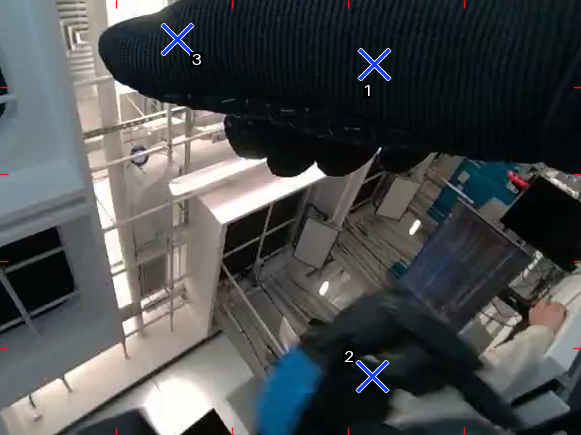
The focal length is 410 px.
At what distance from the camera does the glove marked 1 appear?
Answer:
The glove marked 1 sits about 60 mm away.
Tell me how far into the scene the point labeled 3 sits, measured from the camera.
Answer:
Estimated at 72 mm.
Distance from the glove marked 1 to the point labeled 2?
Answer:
157 mm or so.
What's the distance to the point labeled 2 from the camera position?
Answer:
Close to 183 mm.
